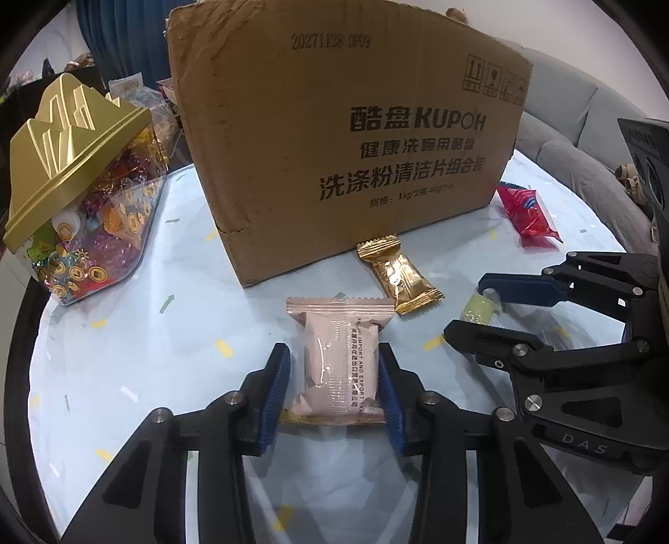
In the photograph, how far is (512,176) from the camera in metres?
0.265

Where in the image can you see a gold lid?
(80, 184)

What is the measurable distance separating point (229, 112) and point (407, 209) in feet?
0.411

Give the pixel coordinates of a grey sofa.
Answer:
(577, 109)

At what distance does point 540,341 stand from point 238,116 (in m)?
0.151

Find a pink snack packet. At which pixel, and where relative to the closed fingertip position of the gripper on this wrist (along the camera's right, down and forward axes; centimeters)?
[341, 360], offset (0.4, -0.5, -3.3)

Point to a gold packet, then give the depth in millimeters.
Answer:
[397,274], 150 millimeters

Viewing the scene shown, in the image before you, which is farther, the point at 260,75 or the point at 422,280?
the point at 422,280

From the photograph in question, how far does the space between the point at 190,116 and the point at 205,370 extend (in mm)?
120

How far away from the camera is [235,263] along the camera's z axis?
13.1 cm

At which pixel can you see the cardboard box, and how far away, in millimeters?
(347,126), 99 millimeters

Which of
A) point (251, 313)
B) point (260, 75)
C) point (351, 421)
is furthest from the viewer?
point (251, 313)

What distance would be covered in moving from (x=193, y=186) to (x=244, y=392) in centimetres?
24.5

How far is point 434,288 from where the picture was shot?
145 millimetres

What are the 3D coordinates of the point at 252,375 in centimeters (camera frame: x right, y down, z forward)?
(-3.1, 3.6, 9.2)

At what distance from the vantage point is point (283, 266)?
15.0cm

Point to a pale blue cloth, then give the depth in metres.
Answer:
[126, 356], 0.120 metres

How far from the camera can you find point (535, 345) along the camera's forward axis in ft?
0.265

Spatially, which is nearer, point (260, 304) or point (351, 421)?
point (351, 421)

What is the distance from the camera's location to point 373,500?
0.082 meters

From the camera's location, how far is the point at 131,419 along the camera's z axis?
9.7cm

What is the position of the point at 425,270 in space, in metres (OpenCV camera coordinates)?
(0.061, -0.009, 0.161)

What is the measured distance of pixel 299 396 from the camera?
3.70 inches
